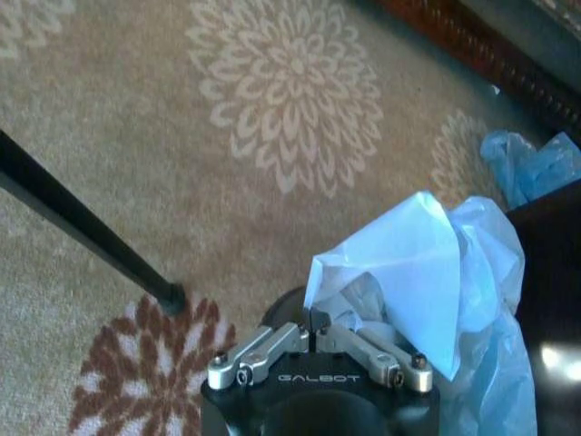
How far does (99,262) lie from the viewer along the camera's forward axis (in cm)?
39.0

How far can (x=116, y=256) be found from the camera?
0.266 metres

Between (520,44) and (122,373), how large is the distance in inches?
38.05

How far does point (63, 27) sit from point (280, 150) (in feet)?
1.210

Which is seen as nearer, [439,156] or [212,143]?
[212,143]

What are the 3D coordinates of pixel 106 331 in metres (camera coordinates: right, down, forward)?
(-0.238, 0.105, 0.372)

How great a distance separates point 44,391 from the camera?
0.333m

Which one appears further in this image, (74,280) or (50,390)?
(74,280)

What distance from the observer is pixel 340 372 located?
0.132 meters

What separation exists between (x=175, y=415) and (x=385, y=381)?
1.139 ft

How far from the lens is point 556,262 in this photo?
521mm

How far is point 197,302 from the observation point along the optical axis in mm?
428

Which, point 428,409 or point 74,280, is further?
point 74,280

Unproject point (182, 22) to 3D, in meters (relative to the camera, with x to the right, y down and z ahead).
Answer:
(-0.207, -0.276, 0.543)

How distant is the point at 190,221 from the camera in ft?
1.492

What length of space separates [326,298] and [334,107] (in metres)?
0.495

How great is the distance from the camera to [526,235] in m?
0.571

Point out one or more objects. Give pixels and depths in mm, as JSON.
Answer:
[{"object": "garbage bag", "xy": [427, 272], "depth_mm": 209}]
